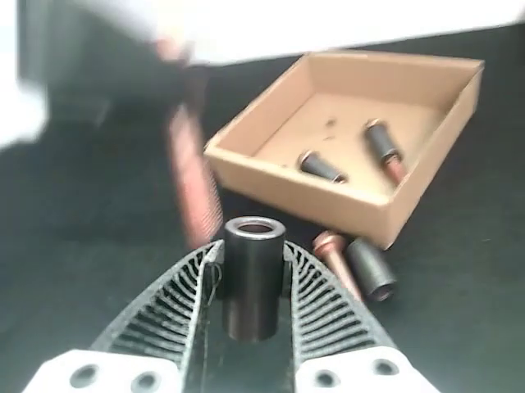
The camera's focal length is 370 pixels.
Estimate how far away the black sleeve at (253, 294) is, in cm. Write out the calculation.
True size ≈ 4.1 cm
Endpoints: (249, 342), (261, 217)
Size in the image = √((261 - 249)² + (342 - 217)²) = 126 px
Depth = focal length · true size / size in the image = 370 · 4.1 / 126 = 12.0 cm
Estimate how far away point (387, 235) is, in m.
0.22
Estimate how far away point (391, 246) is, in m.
0.23
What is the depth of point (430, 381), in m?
0.17
